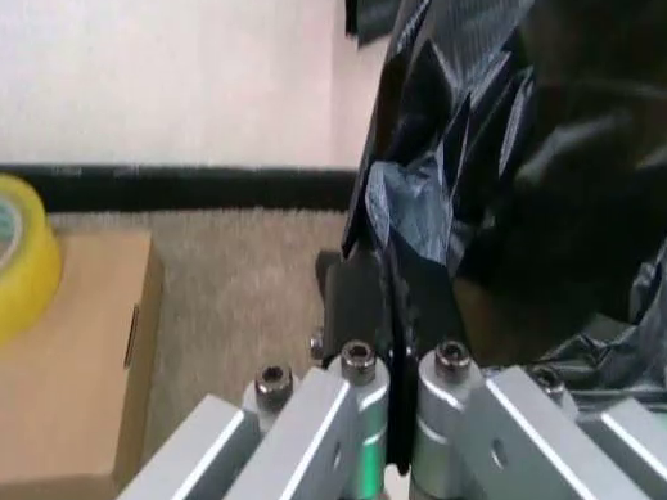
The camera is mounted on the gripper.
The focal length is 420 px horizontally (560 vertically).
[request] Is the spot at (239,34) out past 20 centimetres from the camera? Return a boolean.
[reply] True
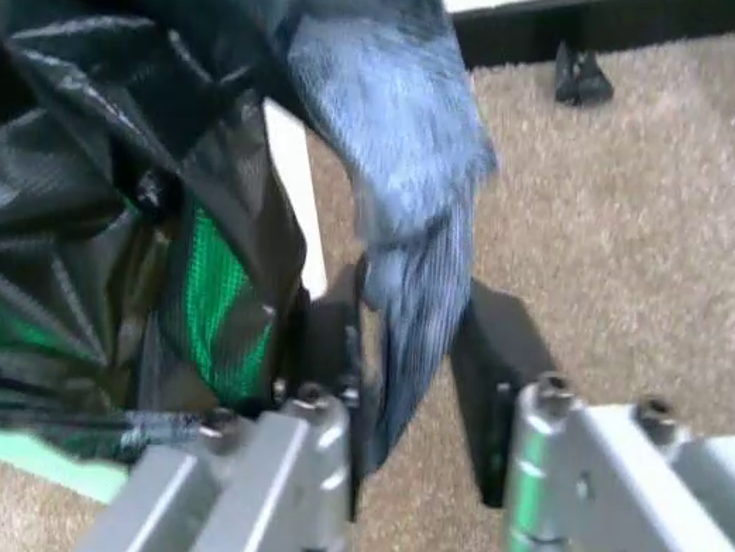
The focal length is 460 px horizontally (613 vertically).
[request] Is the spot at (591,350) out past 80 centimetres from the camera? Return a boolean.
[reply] False
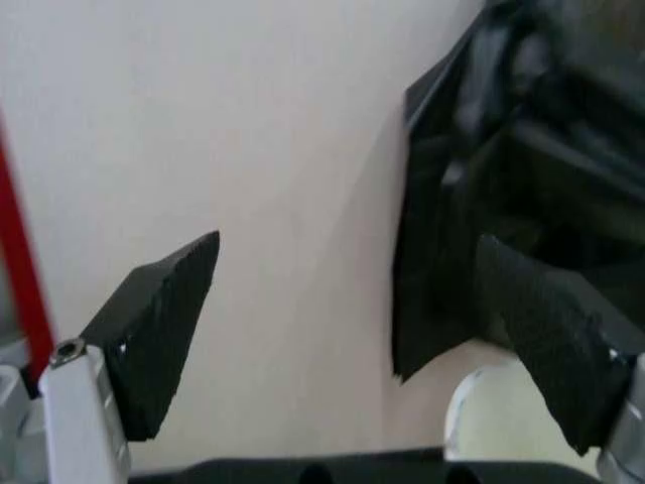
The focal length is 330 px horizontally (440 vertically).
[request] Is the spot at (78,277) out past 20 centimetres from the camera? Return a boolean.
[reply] True
